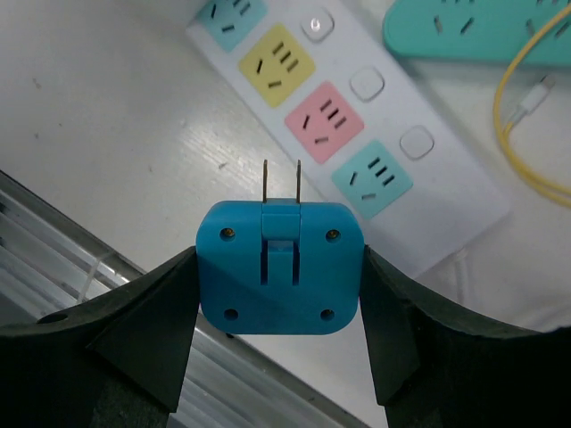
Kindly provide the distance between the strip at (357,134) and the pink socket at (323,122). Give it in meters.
0.020 meters

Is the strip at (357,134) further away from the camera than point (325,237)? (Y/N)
Y

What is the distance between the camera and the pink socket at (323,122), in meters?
0.198 meters

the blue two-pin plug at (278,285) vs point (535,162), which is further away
Point (535,162)

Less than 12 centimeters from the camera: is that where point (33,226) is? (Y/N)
N

